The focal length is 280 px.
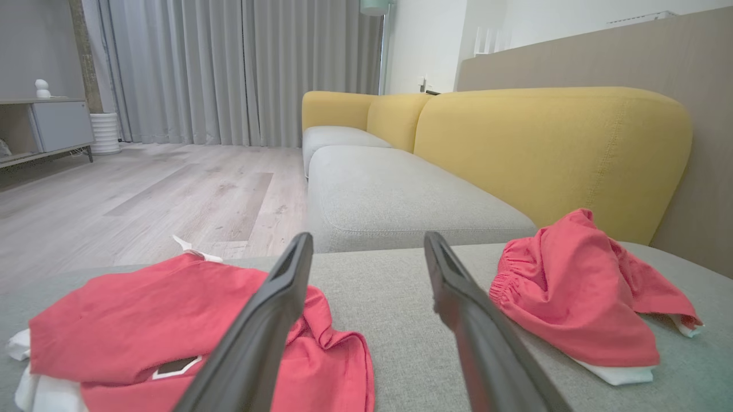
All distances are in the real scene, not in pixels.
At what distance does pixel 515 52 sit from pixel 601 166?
3.064ft

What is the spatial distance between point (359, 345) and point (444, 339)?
0.081 meters

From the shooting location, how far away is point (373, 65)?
130.69 inches

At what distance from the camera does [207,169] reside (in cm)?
221.6

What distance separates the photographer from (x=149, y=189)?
167.8 cm

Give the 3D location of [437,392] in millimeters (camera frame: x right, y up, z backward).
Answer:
(52, -129, -204)

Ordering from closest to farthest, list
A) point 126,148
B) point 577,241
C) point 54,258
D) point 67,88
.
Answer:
point 577,241, point 54,258, point 67,88, point 126,148

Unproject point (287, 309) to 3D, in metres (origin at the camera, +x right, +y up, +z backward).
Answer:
(-0.021, -0.024, -0.074)

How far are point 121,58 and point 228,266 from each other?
381.1 cm

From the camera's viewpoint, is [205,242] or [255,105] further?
[255,105]

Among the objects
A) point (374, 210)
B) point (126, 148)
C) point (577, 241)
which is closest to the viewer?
point (577, 241)

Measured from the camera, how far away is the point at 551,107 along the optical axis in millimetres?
762

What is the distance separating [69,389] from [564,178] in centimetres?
89.9

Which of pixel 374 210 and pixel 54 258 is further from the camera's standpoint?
pixel 54 258

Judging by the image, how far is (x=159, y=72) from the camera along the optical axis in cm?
286.5

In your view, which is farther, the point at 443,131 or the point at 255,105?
the point at 255,105

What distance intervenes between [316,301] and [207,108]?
357.1cm

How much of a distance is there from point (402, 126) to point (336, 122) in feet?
3.652

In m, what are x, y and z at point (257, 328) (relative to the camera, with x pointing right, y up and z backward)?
(-0.025, -0.025, -0.064)

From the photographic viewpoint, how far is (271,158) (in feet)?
9.028

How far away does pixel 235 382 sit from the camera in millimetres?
55

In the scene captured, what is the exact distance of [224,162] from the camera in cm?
248.4

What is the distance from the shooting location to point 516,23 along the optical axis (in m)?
1.578
